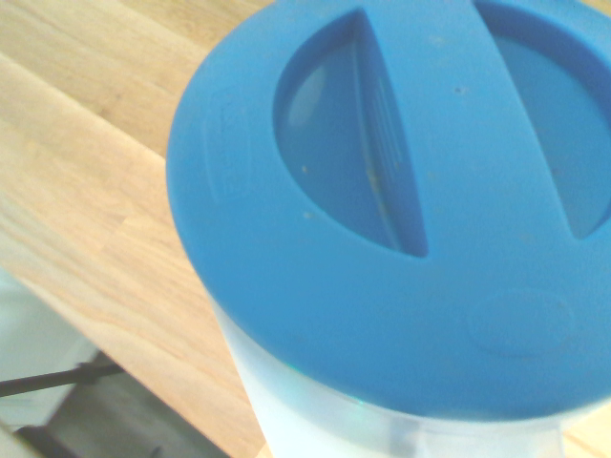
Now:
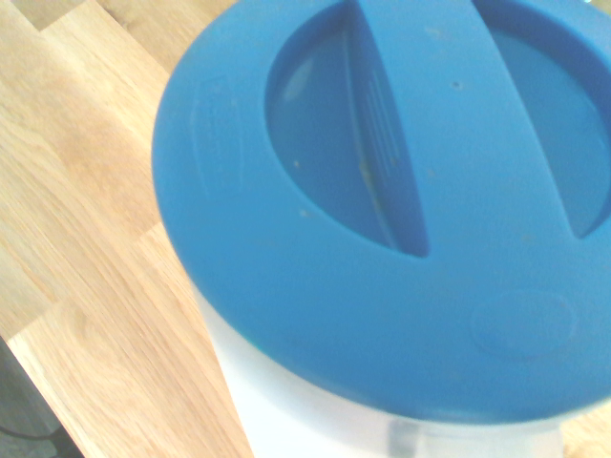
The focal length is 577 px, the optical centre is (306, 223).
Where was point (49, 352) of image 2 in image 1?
out of view
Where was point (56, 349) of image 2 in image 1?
out of view
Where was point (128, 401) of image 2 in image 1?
out of view
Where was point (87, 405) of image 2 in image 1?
out of view
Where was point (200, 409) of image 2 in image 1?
out of view
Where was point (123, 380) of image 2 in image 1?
out of view
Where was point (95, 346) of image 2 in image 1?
out of view
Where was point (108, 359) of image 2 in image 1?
out of view
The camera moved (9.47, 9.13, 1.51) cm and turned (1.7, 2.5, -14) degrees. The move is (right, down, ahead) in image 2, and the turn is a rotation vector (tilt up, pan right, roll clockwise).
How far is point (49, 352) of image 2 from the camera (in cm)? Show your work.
Match in image 1: out of view, so can't triangulate
Estimated depth ~ 37.0 cm
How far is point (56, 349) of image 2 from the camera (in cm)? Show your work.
Match in image 1: out of view, so can't triangulate
Estimated depth ~ 37.0 cm
